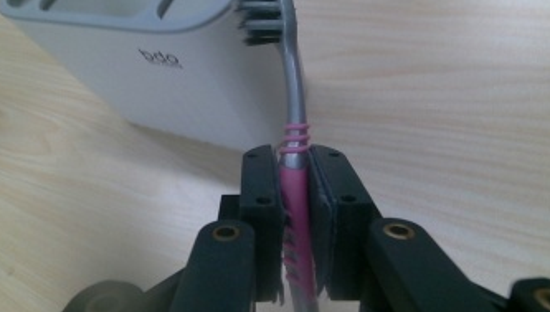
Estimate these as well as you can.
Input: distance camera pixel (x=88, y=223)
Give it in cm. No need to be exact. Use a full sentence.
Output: Pixel (x=88, y=223) appears at a camera distance of 24 centimetres.
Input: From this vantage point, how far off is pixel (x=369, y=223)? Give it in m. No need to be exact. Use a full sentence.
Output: The camera is separated from pixel (x=369, y=223) by 0.08 metres.
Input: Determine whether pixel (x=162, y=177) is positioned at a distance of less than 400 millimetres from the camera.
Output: yes
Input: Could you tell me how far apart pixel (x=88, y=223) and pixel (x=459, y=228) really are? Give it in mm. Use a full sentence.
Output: The segment joining pixel (x=88, y=223) and pixel (x=459, y=228) has a length of 230 millimetres.
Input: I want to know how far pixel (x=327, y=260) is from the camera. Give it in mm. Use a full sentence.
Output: The camera is separated from pixel (x=327, y=260) by 81 millimetres.
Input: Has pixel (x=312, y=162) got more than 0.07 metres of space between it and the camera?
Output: yes
